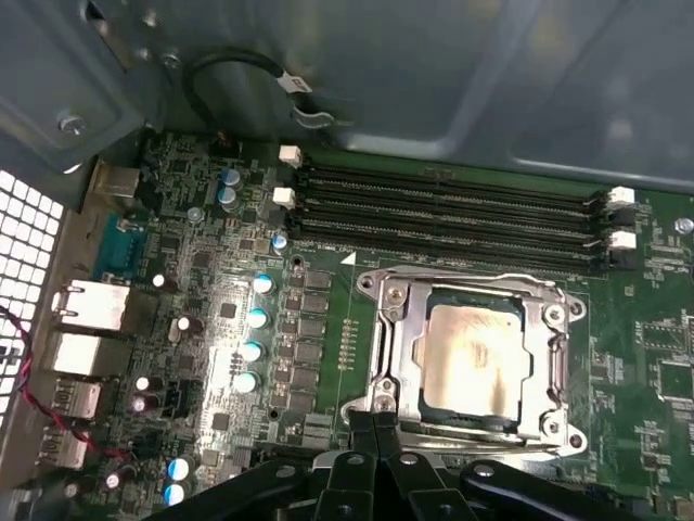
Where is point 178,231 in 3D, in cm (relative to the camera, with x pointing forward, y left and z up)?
(19.6, 7.6, 1.5)

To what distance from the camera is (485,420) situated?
176mm

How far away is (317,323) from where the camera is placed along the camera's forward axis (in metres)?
0.18

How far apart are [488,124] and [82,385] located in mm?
191

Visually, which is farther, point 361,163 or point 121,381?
point 361,163

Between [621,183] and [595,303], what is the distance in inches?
2.40

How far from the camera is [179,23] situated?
5.56 inches

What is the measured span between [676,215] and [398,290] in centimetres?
14.1

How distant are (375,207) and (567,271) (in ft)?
0.30

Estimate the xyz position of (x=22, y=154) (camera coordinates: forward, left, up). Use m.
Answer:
(0.135, 0.102, 0.035)

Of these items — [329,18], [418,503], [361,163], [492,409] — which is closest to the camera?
[418,503]

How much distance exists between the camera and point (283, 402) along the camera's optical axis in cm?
17.9

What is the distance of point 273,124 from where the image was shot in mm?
195

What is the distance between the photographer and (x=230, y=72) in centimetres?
16.1

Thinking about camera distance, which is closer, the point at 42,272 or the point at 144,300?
the point at 42,272

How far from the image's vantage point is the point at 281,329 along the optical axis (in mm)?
186

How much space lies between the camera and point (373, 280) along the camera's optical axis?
191 mm
